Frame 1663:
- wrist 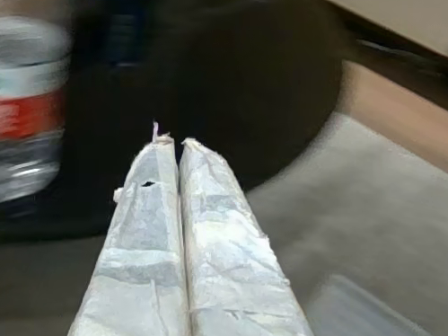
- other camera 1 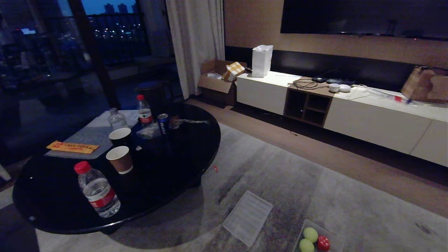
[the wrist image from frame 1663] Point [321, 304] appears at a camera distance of 1039 millimetres.
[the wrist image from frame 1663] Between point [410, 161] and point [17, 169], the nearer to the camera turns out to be point [17, 169].
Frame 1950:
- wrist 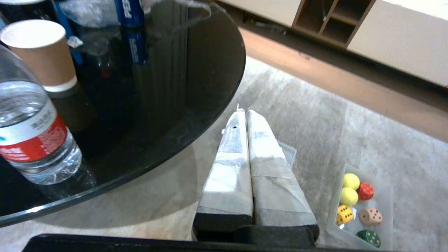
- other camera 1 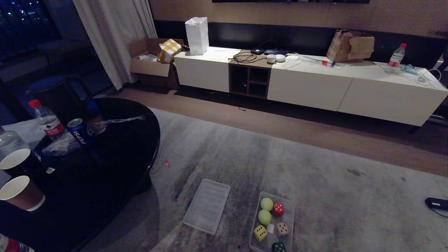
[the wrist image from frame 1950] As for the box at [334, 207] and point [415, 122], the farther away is point [415, 122].
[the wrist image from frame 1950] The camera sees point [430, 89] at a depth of 1485 millimetres.
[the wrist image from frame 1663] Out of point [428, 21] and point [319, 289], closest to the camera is point [319, 289].
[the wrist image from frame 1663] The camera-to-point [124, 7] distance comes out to 745 millimetres.
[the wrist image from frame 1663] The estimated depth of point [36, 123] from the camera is 392 millimetres.
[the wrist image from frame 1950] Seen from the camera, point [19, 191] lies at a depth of 285 millimetres.
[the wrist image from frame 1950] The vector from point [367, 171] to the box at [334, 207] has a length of 293 millimetres.
